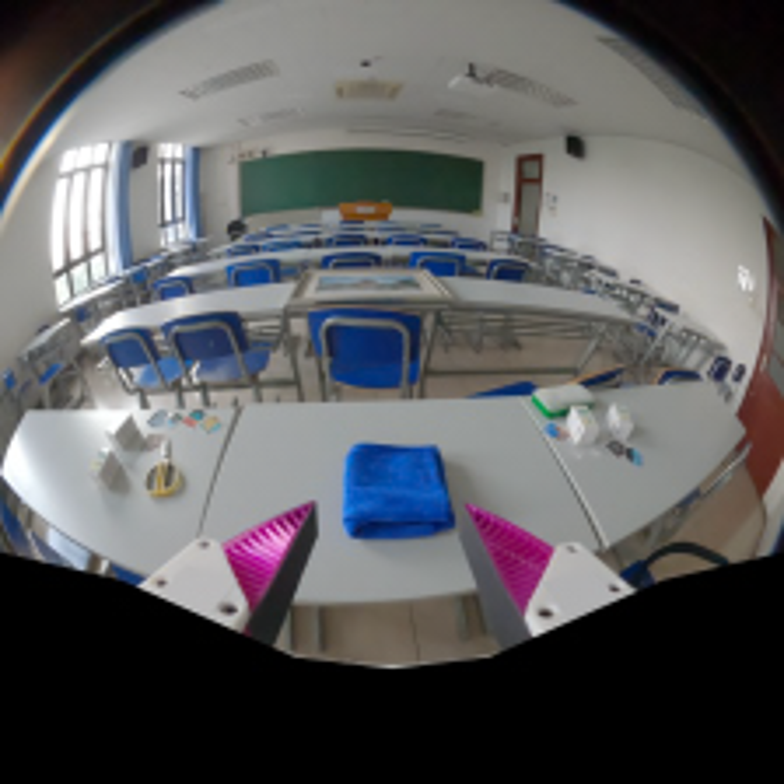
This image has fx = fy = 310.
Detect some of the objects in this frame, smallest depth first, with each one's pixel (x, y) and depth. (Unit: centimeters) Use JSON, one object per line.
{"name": "blue folded towel", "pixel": [386, 491], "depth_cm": 39.7}
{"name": "white box", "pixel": [579, 418], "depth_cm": 53.5}
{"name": "white box", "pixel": [617, 421], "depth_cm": 53.9}
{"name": "blue chair", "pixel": [369, 348], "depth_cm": 106.7}
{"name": "blue chair", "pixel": [222, 348], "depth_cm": 109.0}
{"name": "framed picture", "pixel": [320, 285], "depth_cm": 128.0}
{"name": "blue chair", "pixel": [180, 285], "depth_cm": 163.7}
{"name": "blue chair", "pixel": [351, 260], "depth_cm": 179.5}
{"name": "blue chair", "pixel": [264, 271], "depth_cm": 185.1}
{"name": "blue chair", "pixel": [442, 264], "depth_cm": 194.2}
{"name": "brown door", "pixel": [530, 169], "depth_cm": 490.7}
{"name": "blue curtain", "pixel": [194, 229], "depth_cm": 491.9}
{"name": "green chalkboard", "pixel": [313, 180], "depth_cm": 534.2}

